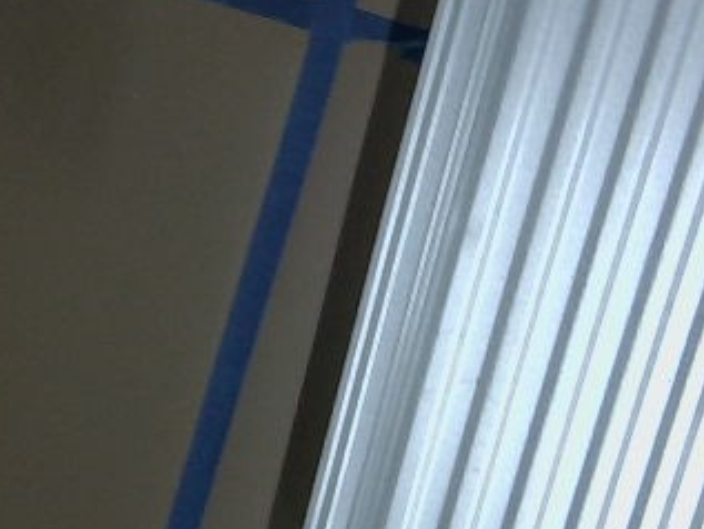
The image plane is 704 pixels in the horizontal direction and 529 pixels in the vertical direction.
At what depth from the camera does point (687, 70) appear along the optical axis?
30.1cm

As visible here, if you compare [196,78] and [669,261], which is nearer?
[196,78]

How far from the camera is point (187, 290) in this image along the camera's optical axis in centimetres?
30.6

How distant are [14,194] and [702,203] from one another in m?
0.20

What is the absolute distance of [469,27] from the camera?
0.29 m

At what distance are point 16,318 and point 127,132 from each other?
6.5cm

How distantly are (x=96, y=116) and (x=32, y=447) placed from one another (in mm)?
103

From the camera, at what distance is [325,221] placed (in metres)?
0.30

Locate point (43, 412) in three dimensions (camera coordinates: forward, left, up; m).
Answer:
(0.311, 0.093, -0.045)

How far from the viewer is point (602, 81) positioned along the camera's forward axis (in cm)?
30.0

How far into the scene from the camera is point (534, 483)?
32.7cm

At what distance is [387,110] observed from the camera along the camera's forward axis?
29.8 centimetres

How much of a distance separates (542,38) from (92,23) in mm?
128

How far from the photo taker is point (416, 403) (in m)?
0.32

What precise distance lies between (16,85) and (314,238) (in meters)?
0.10

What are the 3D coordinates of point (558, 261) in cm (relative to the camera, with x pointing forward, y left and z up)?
(31.1, -6.2, 0.1)

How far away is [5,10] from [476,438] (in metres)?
0.19

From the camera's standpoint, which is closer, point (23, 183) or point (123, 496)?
point (23, 183)

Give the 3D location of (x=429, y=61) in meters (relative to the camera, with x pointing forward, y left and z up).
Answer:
(0.290, -0.022, 0.057)

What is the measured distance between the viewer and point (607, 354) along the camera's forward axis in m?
0.32
